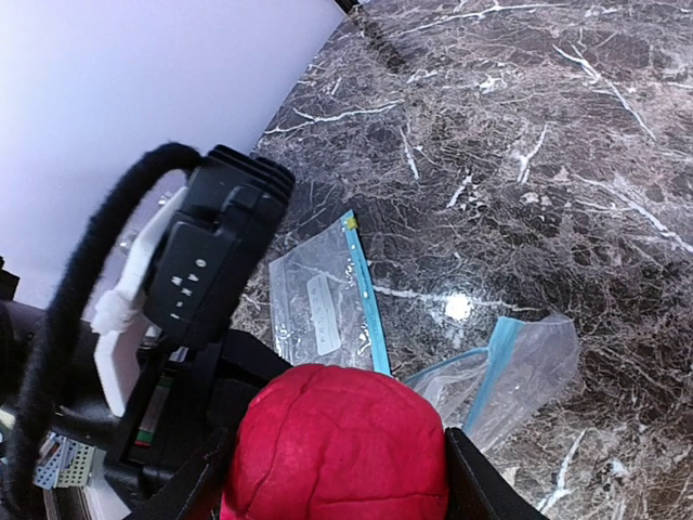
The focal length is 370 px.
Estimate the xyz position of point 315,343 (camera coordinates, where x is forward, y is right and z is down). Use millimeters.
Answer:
(371, -21, 85)

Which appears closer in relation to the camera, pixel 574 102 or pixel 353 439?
pixel 353 439

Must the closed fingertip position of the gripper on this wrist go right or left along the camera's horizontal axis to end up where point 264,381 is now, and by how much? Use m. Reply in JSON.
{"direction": "left", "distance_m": 0.027}

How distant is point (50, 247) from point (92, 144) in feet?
0.608

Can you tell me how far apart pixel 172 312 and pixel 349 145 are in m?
0.411

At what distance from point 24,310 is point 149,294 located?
11.2cm

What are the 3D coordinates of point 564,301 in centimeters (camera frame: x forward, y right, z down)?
(23.9, 17.0, 3.0)

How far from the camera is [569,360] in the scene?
0.221 m

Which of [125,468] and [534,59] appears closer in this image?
[125,468]

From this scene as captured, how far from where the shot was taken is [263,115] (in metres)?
0.673

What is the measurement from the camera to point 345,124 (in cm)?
48.7

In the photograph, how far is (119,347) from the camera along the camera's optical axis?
95mm

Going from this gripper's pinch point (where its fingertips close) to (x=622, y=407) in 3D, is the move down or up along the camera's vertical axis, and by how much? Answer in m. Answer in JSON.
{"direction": "down", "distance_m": 0.047}

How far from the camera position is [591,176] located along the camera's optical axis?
10.04 inches

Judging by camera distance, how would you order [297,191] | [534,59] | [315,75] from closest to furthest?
[534,59] < [297,191] < [315,75]

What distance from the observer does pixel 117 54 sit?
0.466 meters

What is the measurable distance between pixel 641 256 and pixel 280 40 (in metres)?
0.697

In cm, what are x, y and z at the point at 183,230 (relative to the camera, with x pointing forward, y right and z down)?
(7.8, -3.4, -0.7)

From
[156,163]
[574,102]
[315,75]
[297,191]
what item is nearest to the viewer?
[156,163]

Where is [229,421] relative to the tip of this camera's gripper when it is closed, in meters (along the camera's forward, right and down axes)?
(0.018, -0.036, 0.001)

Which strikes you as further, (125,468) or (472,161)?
(472,161)

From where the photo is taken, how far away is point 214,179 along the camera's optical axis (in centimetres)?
8.1

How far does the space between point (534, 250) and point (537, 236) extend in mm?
13

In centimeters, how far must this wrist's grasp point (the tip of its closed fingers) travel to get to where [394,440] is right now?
2.4

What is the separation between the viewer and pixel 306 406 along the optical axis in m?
0.081

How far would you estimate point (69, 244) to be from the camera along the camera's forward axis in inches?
20.21

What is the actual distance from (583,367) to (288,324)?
296 millimetres
